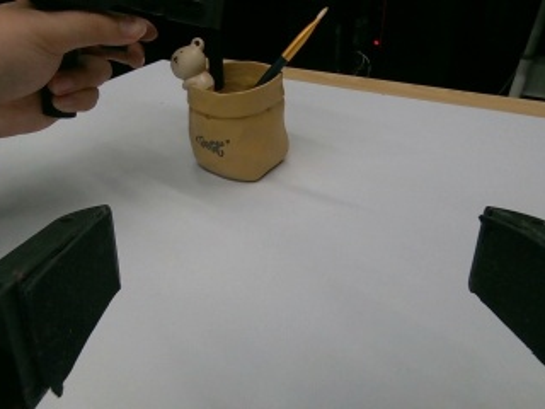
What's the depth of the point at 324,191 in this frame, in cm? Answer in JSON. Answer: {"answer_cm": 28.5}
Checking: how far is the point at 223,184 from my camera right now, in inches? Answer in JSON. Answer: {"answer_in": 11.9}
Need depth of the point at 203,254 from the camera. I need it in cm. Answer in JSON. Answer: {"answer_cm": 24.1}
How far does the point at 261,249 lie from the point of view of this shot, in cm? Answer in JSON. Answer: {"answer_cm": 24.0}
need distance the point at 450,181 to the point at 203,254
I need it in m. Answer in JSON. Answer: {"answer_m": 0.190}
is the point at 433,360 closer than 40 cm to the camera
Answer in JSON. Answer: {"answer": true}
